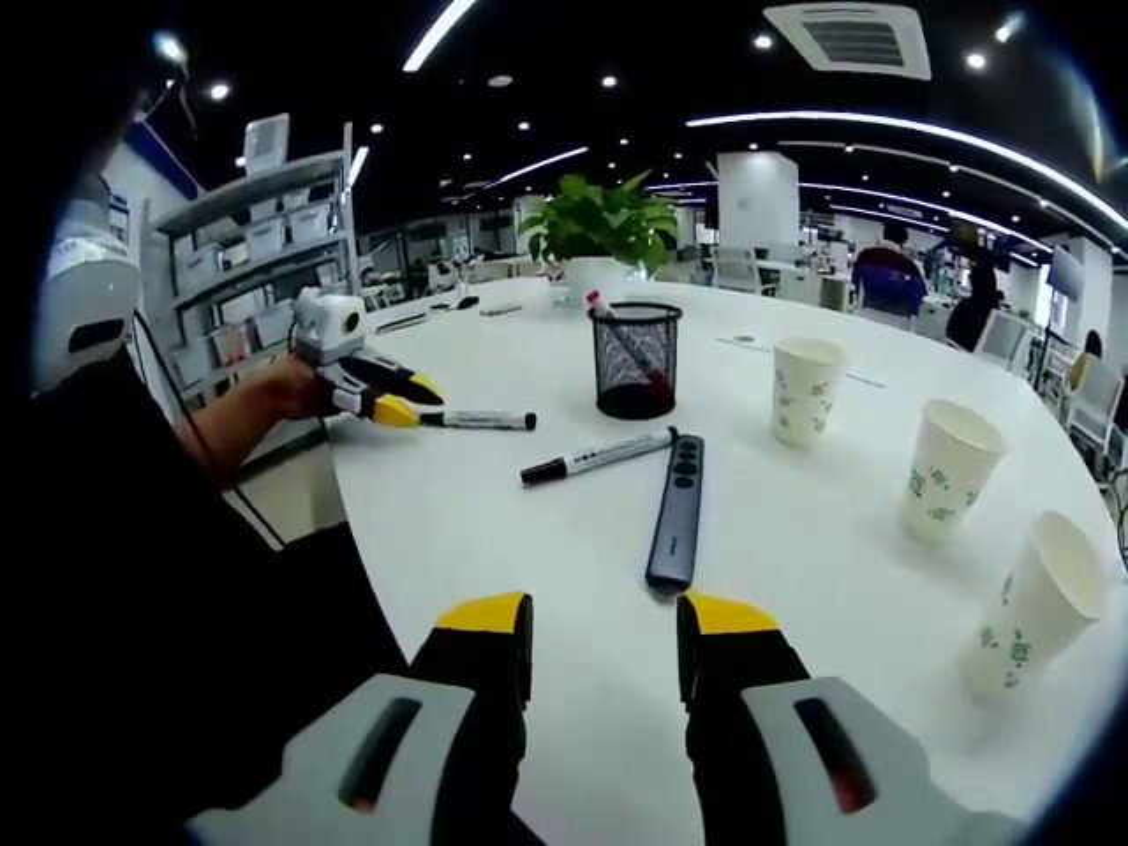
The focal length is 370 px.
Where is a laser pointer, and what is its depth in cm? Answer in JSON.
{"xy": [675, 513], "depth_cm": 21.4}
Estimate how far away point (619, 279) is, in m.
0.830
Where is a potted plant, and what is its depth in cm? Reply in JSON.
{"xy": [601, 226], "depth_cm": 71.8}
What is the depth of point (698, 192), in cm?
506.5
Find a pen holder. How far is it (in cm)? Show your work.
Location: (635, 360)
Opposite edges: (595, 354), (675, 359)
Size in pixels = sqrt((675 - 595)^2 + (359 - 354)^2) = 80 px
Physical size ≈ 7.6 cm
Depth = focal length * physical size / size in pixels = 370 * 7.6 / 80 = 35.1 cm
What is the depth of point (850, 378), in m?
0.431
